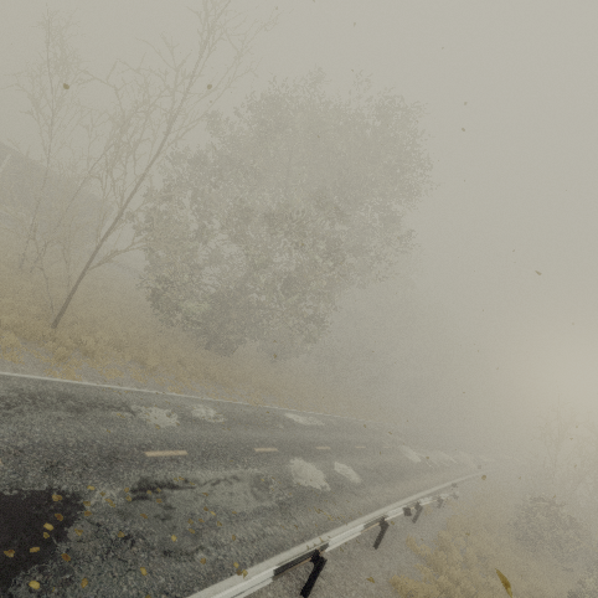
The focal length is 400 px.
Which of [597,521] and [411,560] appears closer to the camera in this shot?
[411,560]

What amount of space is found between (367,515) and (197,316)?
15.8 m

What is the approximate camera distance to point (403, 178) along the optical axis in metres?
22.9

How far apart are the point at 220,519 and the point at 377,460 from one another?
1511 cm

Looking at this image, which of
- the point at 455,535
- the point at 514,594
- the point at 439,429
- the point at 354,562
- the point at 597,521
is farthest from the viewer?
the point at 439,429

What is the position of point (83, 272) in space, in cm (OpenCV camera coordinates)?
(-867, -108, 1526)

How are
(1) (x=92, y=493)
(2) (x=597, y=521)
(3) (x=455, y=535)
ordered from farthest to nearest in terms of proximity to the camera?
1. (2) (x=597, y=521)
2. (3) (x=455, y=535)
3. (1) (x=92, y=493)

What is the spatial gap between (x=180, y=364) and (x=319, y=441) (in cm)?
794

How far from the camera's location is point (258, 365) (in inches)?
1215

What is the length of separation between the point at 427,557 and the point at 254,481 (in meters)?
7.11

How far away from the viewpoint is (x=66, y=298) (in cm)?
1521

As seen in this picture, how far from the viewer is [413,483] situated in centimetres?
2305

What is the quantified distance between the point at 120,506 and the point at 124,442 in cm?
238

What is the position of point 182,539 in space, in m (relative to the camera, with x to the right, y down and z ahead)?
(-2.37, 4.79, 8.27)

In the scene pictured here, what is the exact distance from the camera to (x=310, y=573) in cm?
920

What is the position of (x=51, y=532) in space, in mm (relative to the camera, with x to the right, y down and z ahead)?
(-4046, 3784, 6507)

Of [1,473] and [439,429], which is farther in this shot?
[439,429]

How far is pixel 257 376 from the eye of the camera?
87.3ft

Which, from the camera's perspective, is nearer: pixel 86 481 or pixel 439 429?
pixel 86 481
